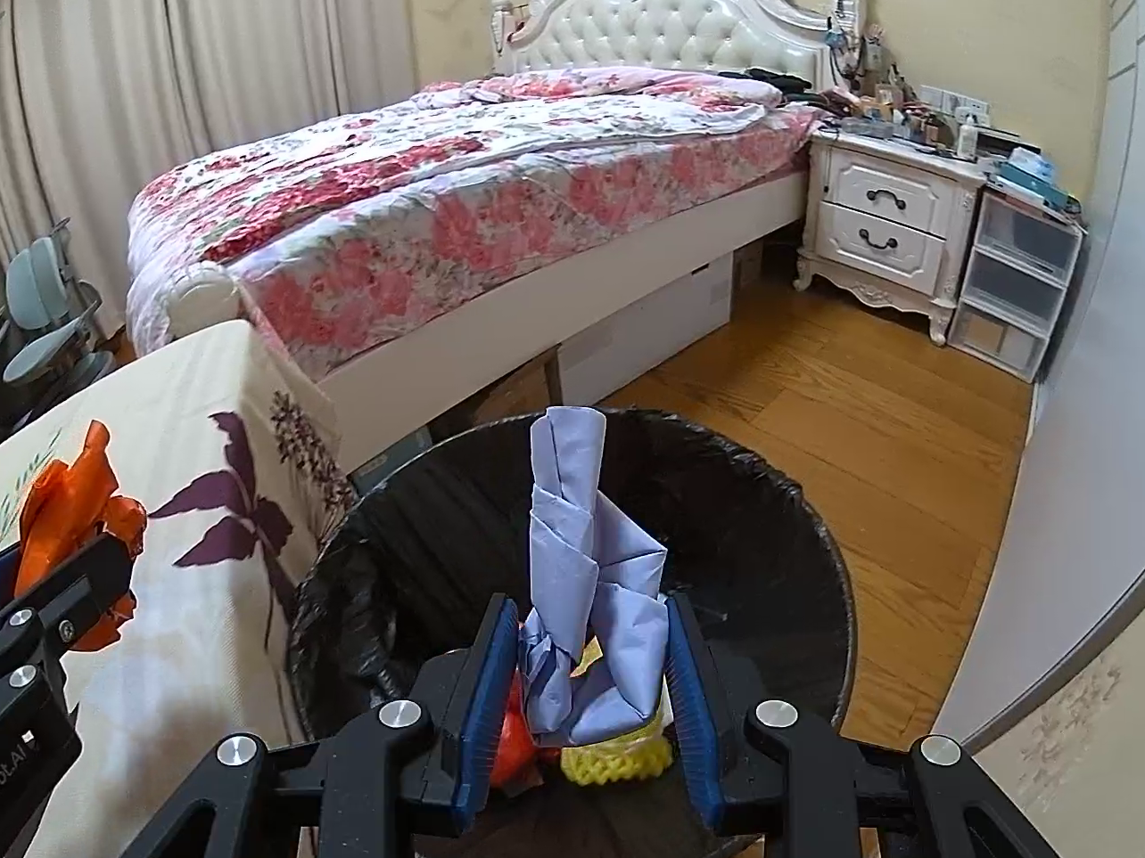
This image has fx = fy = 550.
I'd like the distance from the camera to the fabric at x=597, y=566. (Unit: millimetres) 112 millimetres.
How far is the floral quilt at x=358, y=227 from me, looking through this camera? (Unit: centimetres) 61.8 centimetres.
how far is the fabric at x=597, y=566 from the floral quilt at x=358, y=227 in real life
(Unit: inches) 26.8 inches.
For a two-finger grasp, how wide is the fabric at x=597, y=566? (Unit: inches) 1.1 inches.
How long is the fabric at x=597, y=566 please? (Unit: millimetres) 71 millimetres.
